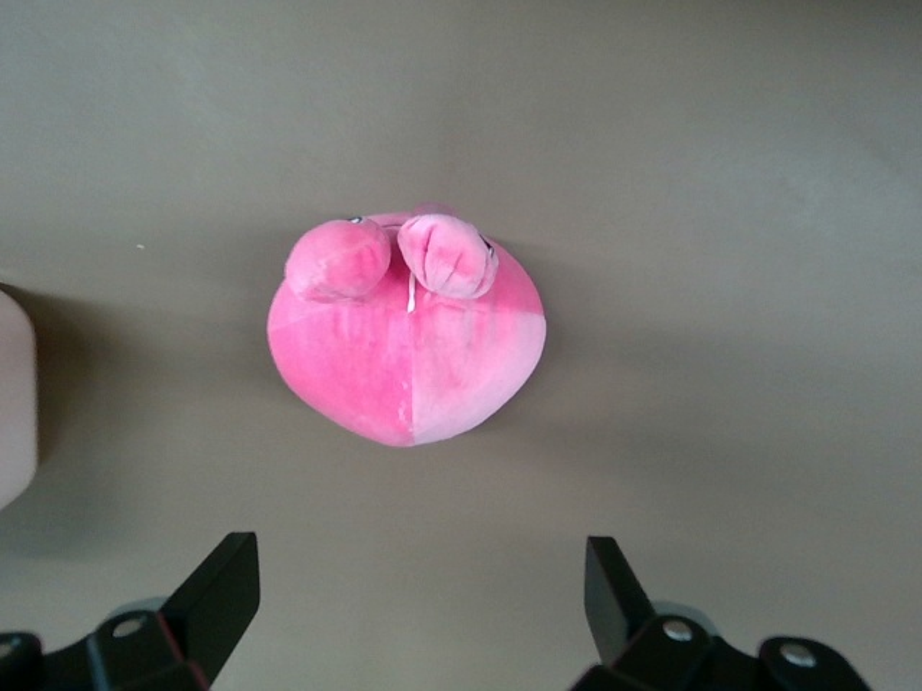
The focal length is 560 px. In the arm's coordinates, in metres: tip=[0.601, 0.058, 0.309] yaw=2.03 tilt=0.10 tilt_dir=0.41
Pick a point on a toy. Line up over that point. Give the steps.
Toy: at (408, 320)
Going straight down, the gripper lands at: (445, 384)
Gap right in the image ≈ -0.019 m
Gap up in the image ≈ 0.042 m
Image right, in the arm's axes = (cos(yaw), sin(yaw)) = (cos(2.03), sin(2.03)) = (-0.443, 0.896)
Image up, in the arm's axes = (-sin(yaw), cos(yaw)) = (-0.896, -0.443)
Move = gap right * image right + gap up * image up = -0.019 * (-0.443, 0.896) + 0.042 * (-0.896, -0.443) = (-0.029, -0.036) m
New position = tip + move = (0.601, 0.058) + (-0.029, -0.036) = (0.572, 0.022) m
Length of the move = sqrt((-0.029)^2 + (-0.036)^2) = 0.046 m
Lined up already (within 0.02 m)? 0.046 >= 0.02, so no
